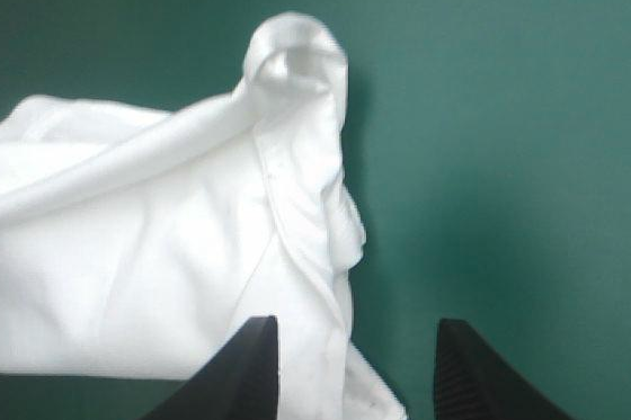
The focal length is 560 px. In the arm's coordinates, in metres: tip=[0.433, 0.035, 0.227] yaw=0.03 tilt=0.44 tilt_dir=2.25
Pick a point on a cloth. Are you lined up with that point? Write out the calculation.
Cloth: pixel (150, 229)
Where the gripper would land: (437, 276)
Gap right in the image ~ -0.132 m
Gap up in the image ~ 0.019 m
Image right, in the arm's axes = (cos(yaw), sin(yaw)) = (cos(0.03), sin(0.03)) = (1.000, 0.030)
Image up, in the arm's axes = (-sin(yaw), cos(yaw)) = (-0.030, 1.000)
Move = gap right * image right + gap up * image up = -0.132 * (1.000, 0.030) + 0.019 * (-0.030, 1.000) = (-0.133, 0.015) m
Goal = tip + move = (0.433, 0.035) + (-0.133, 0.015) = (0.300, 0.050) m
Length of the move = sqrt((-0.133)**2 + 0.015**2) = 0.134 m
Lined up (within 0.02 m)? 0.134 >= 0.02, so no
